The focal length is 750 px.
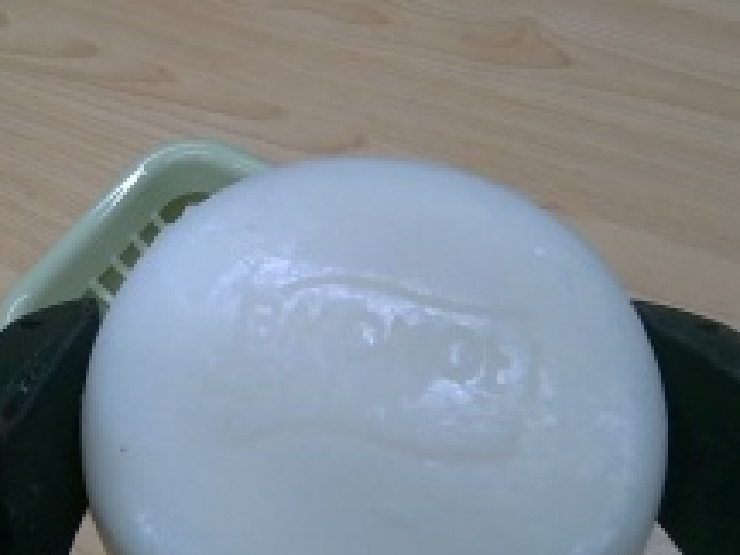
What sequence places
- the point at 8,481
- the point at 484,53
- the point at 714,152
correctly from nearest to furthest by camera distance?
the point at 8,481, the point at 714,152, the point at 484,53

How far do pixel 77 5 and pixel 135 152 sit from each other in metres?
0.09

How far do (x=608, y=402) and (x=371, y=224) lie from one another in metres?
0.03

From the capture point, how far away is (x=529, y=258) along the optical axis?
0.274 feet

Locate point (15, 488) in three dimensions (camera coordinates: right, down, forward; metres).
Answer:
(-0.034, 0.020, 0.067)

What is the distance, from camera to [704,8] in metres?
0.28

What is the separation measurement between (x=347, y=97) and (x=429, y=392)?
0.20m

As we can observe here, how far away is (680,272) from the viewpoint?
0.711ft

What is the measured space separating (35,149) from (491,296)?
0.740ft

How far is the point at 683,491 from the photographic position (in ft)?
0.29

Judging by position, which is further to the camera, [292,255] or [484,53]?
[484,53]

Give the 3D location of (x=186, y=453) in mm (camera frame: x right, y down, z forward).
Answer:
(-19, 18, 73)

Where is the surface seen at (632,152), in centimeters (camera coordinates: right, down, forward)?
(8.1, -3.8, 24.3)

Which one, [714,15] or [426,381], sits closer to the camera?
[426,381]

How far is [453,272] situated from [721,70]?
22.1 cm

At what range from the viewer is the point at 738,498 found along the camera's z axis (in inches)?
3.11

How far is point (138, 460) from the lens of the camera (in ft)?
0.24

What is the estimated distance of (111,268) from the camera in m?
0.20

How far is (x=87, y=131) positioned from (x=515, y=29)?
15.8cm

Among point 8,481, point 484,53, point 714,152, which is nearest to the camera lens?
point 8,481

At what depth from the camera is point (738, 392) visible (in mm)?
80

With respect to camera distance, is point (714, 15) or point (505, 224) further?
point (714, 15)

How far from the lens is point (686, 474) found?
8.7 cm
